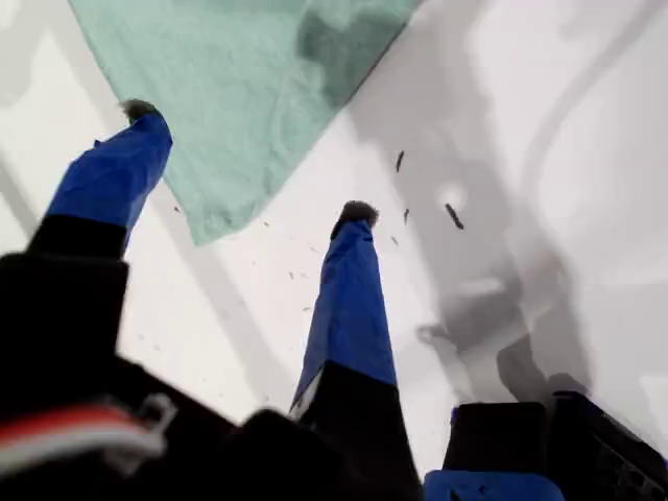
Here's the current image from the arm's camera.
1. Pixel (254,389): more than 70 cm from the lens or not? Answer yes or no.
No.
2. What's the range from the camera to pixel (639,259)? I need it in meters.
Roughly 0.216 m.
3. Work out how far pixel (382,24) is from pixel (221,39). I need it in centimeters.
Roughly 9.6 cm.
